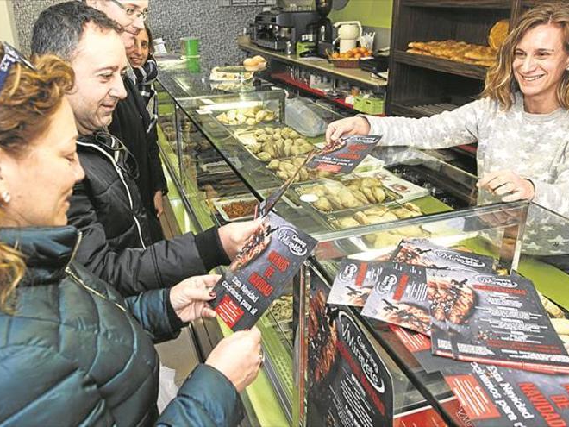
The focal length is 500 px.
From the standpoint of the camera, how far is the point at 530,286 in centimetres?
99

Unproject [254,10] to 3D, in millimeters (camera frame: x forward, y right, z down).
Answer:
(6416, -384, -2601)

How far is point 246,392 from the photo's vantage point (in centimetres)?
149

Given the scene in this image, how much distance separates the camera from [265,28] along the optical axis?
5.79m

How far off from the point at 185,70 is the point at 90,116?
257 cm

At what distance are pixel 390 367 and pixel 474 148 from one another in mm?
2790

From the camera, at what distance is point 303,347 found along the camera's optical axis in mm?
1222

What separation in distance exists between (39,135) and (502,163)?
1.75m

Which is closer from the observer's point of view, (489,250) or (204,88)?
(489,250)

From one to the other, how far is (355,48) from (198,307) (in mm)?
4031

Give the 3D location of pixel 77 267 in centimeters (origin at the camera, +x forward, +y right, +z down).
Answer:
(99, -42, 11)

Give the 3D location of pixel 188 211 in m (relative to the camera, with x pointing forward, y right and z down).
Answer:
(2.78, -0.54, -0.01)

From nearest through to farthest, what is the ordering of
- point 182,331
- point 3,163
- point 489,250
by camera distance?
point 3,163 < point 489,250 < point 182,331

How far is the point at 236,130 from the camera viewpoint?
88.0 inches

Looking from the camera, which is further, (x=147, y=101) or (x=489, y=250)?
(x=147, y=101)

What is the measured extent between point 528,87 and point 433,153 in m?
0.40

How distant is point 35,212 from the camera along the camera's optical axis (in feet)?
2.64

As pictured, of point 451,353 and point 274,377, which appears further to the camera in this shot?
point 274,377

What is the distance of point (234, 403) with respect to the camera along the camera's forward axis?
0.97 m

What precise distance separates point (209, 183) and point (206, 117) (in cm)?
32

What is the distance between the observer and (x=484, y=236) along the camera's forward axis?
4.25ft

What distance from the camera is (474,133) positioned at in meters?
2.17

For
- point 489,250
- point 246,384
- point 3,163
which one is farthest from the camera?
point 489,250
